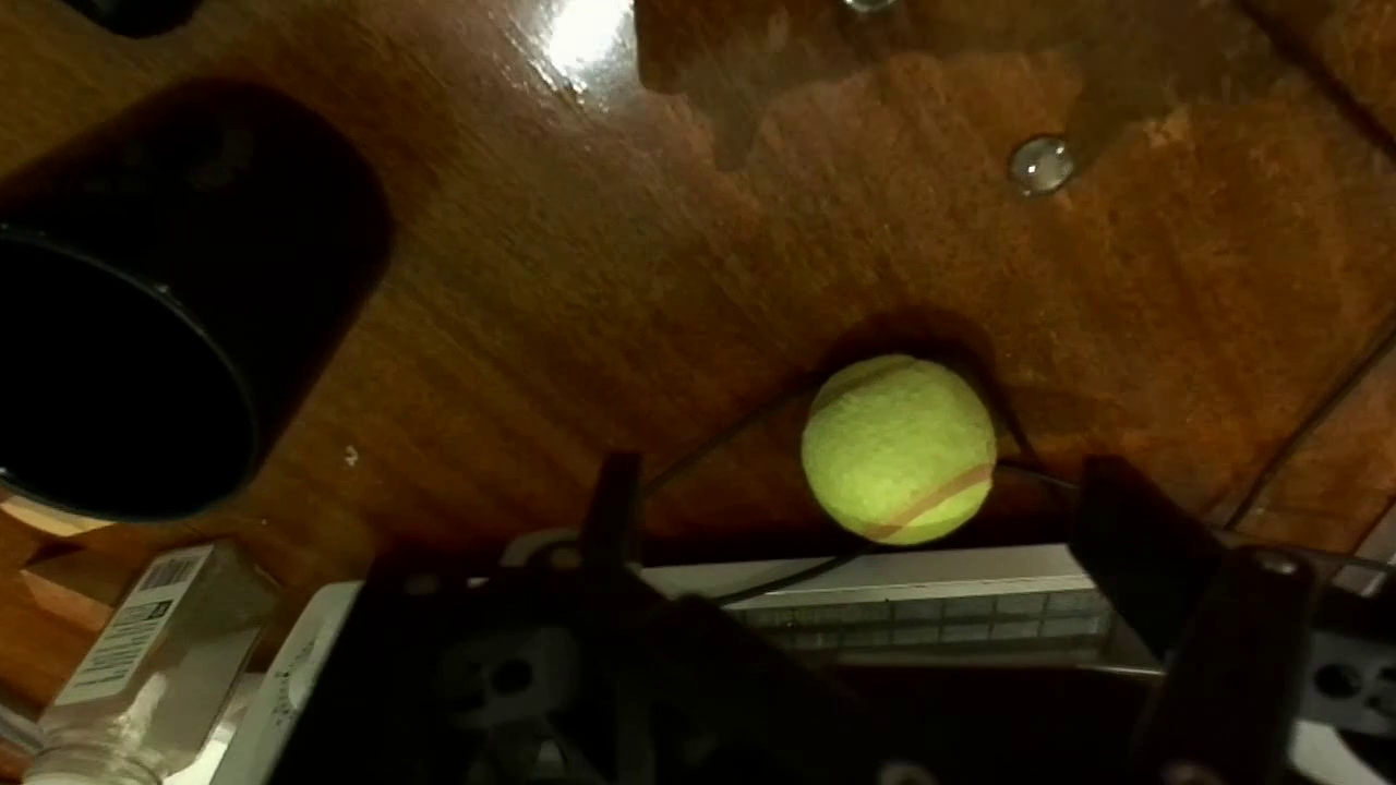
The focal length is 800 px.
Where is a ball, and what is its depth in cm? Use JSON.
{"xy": [901, 449], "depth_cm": 24.5}
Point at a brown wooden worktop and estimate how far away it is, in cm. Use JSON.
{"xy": [654, 272], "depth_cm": 26.7}
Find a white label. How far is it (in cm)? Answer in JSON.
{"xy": [143, 620], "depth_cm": 31.5}
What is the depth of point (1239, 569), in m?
0.11
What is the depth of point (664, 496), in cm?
33.4
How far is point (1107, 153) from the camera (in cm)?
24.1
